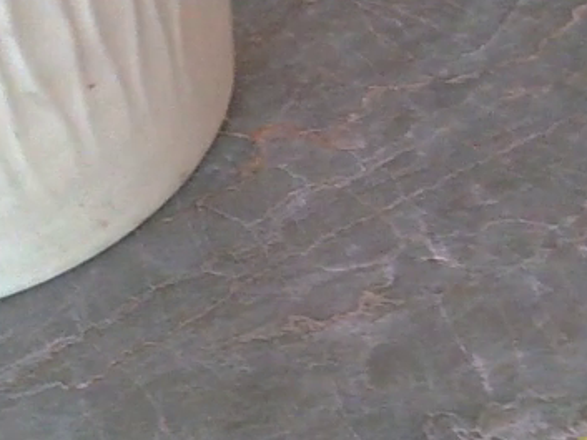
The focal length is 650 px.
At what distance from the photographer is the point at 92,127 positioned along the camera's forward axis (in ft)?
0.580

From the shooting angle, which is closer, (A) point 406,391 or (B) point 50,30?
(B) point 50,30

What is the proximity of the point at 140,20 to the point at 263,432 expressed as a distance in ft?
0.382

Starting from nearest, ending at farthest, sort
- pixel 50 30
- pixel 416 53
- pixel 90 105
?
pixel 50 30
pixel 90 105
pixel 416 53

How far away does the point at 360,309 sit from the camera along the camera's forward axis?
200 mm

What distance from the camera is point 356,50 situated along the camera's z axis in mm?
279

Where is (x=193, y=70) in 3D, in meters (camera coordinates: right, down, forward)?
(-0.033, -0.049, 0.209)

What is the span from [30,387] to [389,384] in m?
0.105

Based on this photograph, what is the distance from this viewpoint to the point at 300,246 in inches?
8.50

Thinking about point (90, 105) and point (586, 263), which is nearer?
point (90, 105)

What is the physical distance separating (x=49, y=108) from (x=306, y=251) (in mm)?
93

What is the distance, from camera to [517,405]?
0.180 meters

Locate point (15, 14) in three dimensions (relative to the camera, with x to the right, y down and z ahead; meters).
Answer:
(-0.062, -0.046, 0.139)

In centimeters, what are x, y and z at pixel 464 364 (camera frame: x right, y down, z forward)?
(4.8, 4.1, 18.8)

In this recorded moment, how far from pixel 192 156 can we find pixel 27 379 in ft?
0.304

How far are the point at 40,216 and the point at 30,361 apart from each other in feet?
0.148

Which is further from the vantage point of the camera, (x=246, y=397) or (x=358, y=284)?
(x=358, y=284)

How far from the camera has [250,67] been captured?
10.86 inches

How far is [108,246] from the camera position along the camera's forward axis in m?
0.216

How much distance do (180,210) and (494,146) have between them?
11.5 cm

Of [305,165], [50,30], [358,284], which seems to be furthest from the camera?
[305,165]

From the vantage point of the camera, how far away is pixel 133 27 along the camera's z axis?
0.168 meters

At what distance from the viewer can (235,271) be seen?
21.1cm
